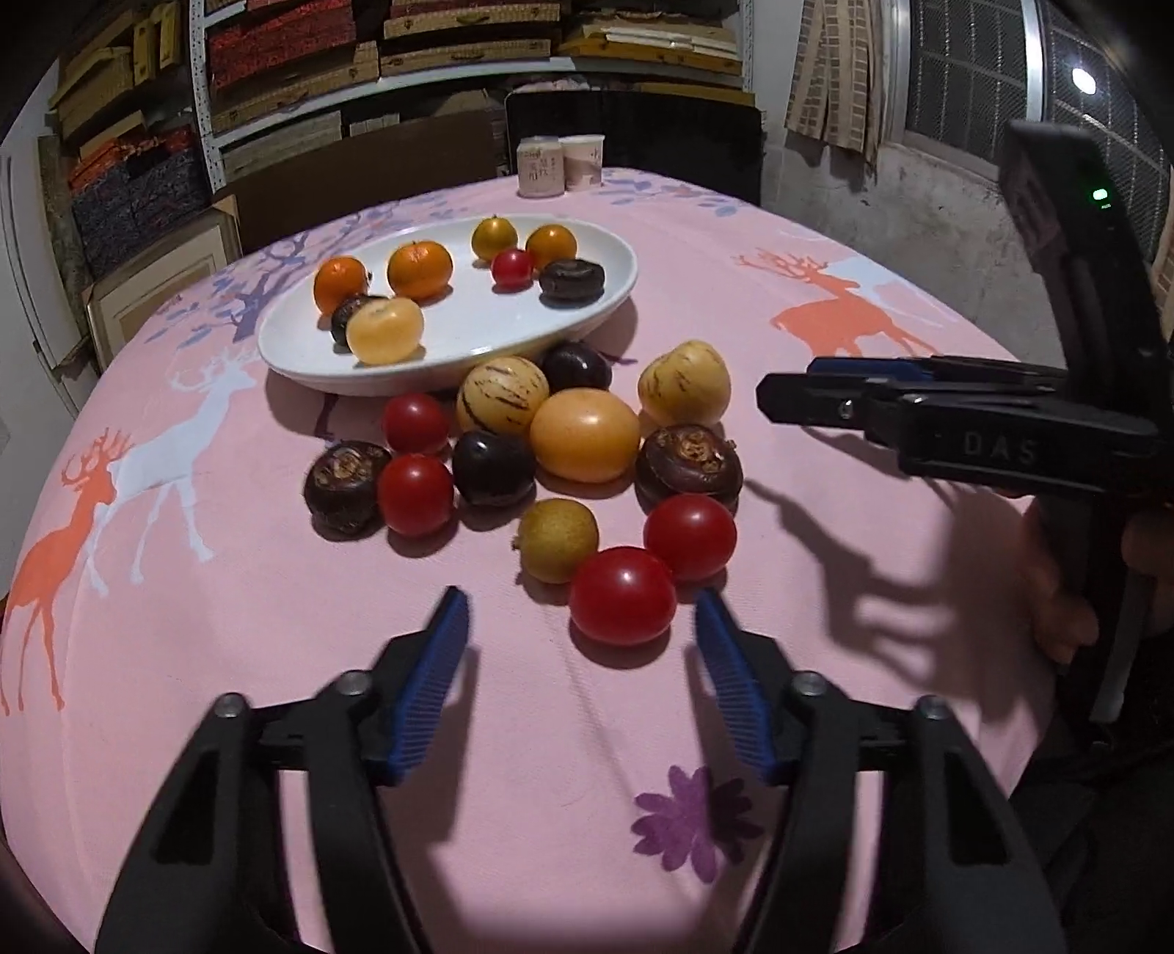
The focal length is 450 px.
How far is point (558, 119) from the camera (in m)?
1.05
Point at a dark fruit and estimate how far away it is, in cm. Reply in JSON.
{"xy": [495, 468], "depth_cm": 16.1}
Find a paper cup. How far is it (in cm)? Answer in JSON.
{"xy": [580, 150], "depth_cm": 51.8}
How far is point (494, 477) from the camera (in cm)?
16.1
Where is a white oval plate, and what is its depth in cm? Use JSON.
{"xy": [478, 323], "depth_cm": 26.4}
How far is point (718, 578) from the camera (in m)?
0.15
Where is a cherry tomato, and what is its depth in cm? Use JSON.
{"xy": [621, 594], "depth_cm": 12.1}
